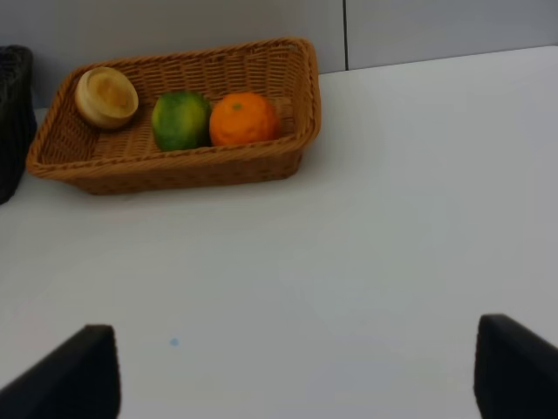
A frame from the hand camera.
[INFO] viewer distance to the tan basket at (175, 170): 53 cm
[INFO] depth to the spot at (137, 99): 63 cm
